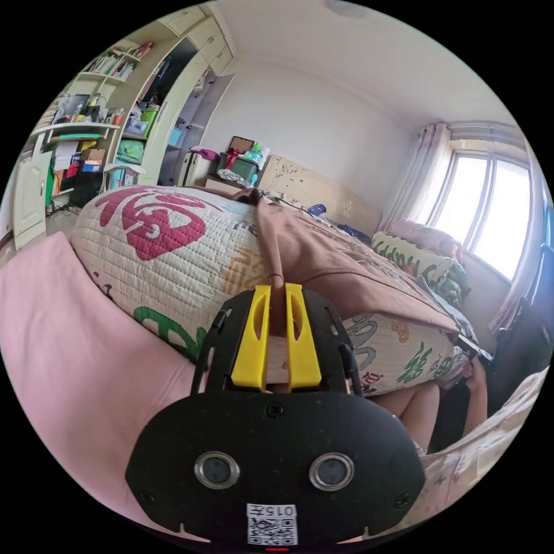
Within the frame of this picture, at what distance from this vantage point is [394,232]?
7.597 feet

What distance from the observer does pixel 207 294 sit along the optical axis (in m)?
0.262

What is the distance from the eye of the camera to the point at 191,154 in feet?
7.577

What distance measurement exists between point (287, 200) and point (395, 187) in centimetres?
287.8

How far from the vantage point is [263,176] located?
10.228ft

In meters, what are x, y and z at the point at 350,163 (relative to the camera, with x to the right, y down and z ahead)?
(1.691, -2.881, 3.075)

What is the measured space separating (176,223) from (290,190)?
3.627 m

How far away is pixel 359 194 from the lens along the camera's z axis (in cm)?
342.7

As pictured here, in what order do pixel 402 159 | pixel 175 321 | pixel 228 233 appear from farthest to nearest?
pixel 402 159, pixel 228 233, pixel 175 321

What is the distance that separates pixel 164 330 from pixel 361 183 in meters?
4.572

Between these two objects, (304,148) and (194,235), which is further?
(304,148)

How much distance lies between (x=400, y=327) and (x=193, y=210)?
22.02 inches

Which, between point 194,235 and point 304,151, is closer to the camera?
point 194,235

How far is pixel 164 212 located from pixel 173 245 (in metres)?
0.087

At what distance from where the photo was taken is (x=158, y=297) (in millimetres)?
238

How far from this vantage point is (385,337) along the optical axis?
1.070 ft

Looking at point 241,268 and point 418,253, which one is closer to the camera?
point 241,268

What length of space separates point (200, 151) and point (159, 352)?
364.4cm

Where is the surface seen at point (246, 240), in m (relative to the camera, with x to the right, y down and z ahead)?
(-0.072, -0.093, 0.343)

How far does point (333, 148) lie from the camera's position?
2914 mm

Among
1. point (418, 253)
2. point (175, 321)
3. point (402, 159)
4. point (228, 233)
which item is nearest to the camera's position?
point (175, 321)

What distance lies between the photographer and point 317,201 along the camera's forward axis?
343.9 centimetres

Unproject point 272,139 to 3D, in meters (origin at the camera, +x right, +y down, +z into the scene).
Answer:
(-0.163, -3.249, 2.839)
